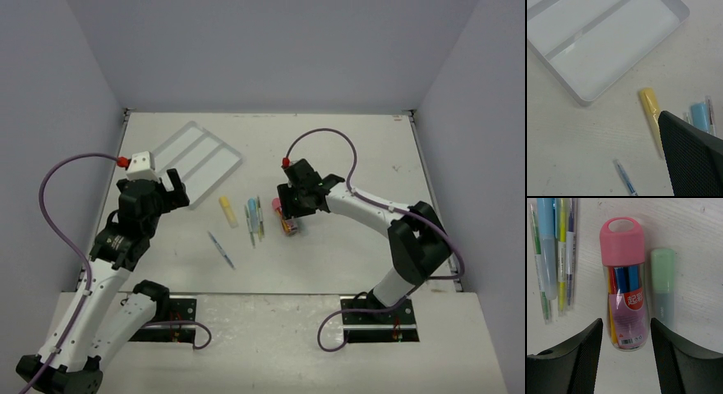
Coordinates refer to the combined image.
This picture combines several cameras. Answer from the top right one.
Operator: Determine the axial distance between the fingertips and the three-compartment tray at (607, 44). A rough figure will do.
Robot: Around 0.25m to go.
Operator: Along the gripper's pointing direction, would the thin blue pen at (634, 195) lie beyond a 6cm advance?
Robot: no
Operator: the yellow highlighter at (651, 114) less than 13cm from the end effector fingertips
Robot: no
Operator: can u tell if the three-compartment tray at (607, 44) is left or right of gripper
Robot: That's right.
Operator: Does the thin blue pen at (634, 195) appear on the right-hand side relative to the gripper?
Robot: yes
